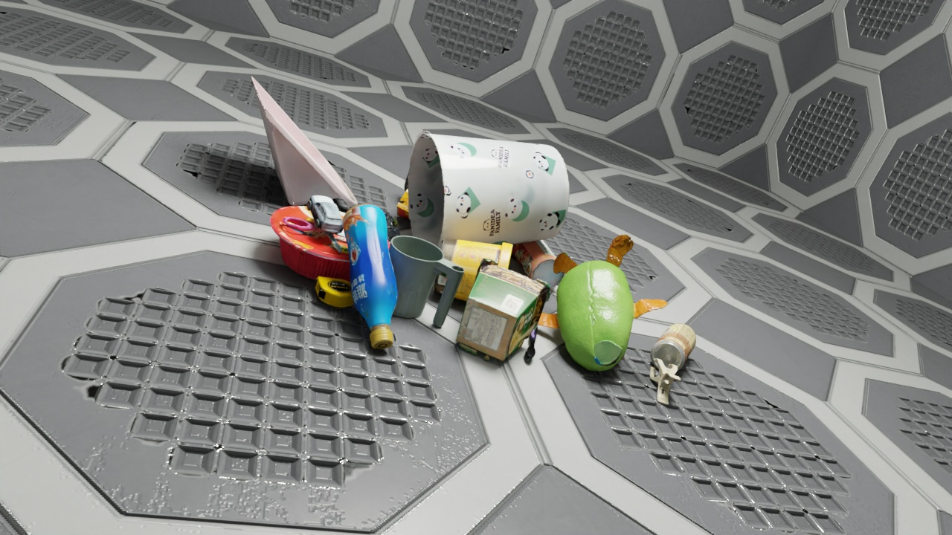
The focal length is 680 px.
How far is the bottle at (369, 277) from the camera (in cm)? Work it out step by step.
Edges: (363, 204), (381, 349)
Actual size ≈ 21.0 cm
Size in pixels = √((381 - 363)² + (349 - 204)²) = 146 px
Distance = focal length × actual size / size in pixels = 680 × 21.0 / 146 = 97.8 cm
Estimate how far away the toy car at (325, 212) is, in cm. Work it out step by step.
Edges: (318, 195), (334, 233)
Actual size ≈ 6.5 cm
Size in pixels = √((334 - 318)² + (233 - 195)²) = 41 px
Distance = focal length × actual size / size in pixels = 680 × 6.5 / 41 = 107.8 cm
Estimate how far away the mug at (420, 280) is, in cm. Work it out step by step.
Edges: (433, 243), (433, 326)
Actual size ≈ 12.7 cm
Size in pixels = 326 - 243 = 83 px
Distance = focal length × actual size / size in pixels = 680 × 12.7 / 83 = 104.0 cm
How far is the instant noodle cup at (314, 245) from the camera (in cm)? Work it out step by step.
Edges: (279, 242), (348, 243)
Actual size ≈ 11.1 cm
Size in pixels = √((348 - 279)² + (243 - 242)²) = 69 px
Distance = focal length × actual size / size in pixels = 680 × 11.1 / 69 = 109.4 cm
